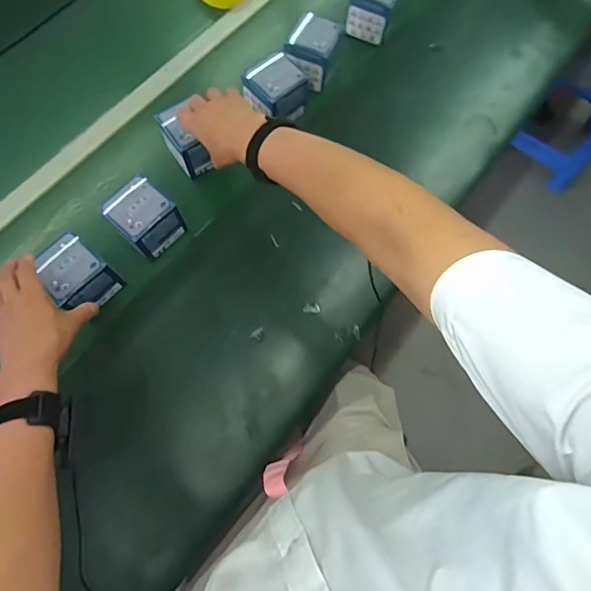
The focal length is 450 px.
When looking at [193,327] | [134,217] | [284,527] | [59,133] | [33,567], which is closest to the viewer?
[33,567]

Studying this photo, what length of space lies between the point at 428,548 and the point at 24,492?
31.5cm

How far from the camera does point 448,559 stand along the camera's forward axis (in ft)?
0.841

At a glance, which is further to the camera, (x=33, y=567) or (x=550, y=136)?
(x=550, y=136)

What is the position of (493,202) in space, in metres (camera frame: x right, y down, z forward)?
(0.747, -0.355, 1.654)

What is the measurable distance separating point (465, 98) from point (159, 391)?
73.3 centimetres

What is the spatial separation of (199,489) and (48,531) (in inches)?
11.43

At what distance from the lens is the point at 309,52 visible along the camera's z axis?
0.737 m

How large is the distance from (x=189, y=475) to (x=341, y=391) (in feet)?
0.848

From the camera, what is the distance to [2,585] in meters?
0.335

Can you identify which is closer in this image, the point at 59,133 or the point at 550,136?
the point at 59,133

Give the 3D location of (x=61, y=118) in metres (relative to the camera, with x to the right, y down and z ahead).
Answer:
(-0.553, -0.420, 1.020)

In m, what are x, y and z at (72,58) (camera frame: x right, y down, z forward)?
(-0.514, -0.547, 0.981)

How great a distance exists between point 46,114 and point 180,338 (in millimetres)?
674

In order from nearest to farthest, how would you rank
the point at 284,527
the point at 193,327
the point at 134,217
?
the point at 284,527, the point at 134,217, the point at 193,327

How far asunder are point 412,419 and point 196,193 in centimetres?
50.1

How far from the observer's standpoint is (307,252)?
0.764 m

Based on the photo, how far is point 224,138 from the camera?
0.507 meters

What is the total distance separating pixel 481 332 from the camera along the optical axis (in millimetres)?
254

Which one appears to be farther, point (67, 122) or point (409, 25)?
point (67, 122)

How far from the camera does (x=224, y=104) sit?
553 millimetres

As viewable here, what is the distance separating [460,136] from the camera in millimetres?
782

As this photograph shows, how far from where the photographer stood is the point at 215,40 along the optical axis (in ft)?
2.893
